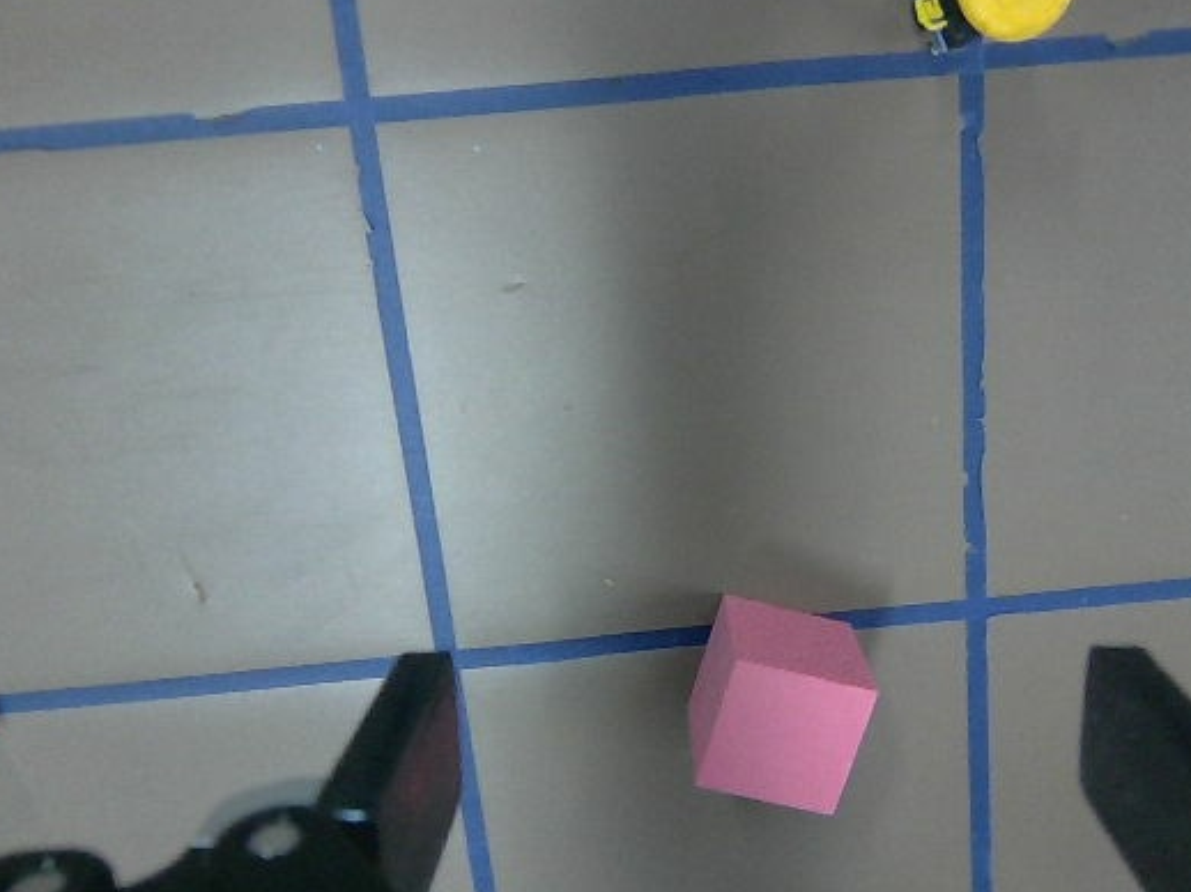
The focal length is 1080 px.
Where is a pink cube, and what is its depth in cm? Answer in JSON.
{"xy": [782, 700], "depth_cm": 42.5}
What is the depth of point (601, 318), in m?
0.45
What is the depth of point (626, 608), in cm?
47.9
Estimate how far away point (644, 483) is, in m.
0.47
